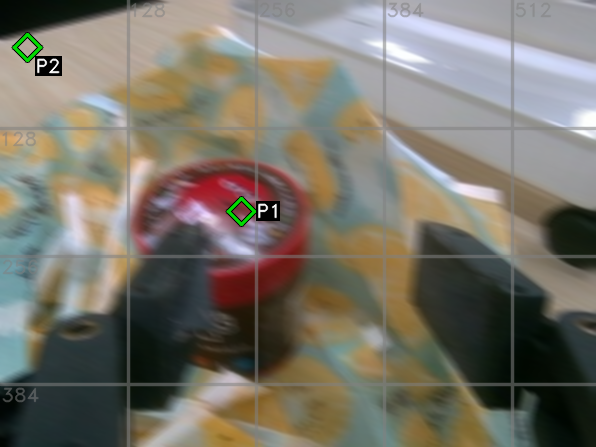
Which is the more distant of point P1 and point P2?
Point P2.
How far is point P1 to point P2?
46.8 cm.
